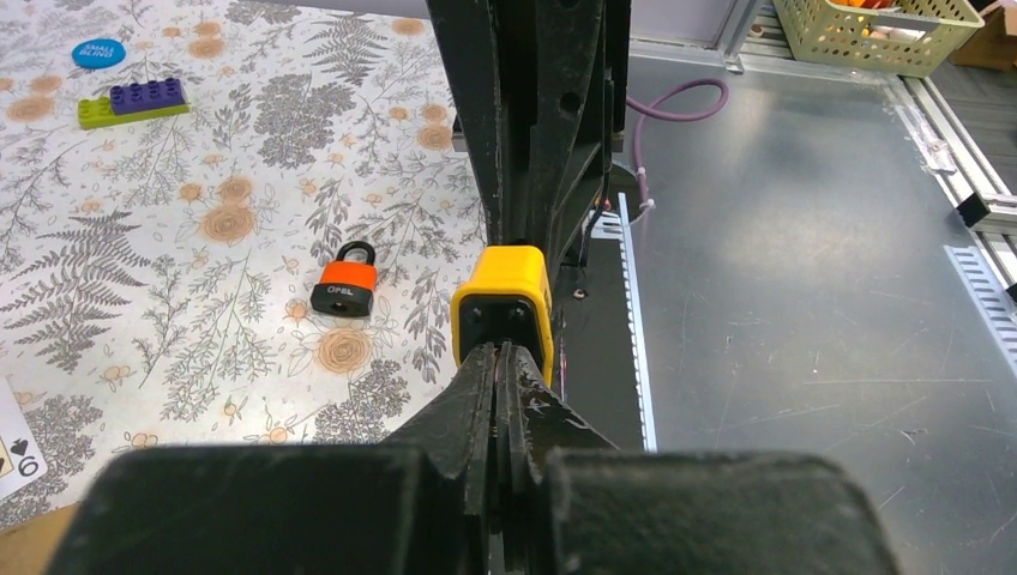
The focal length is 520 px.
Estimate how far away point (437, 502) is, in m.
0.045
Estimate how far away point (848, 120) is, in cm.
64.0
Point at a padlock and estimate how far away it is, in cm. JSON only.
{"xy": [344, 290], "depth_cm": 40.3}
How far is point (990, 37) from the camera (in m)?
2.288
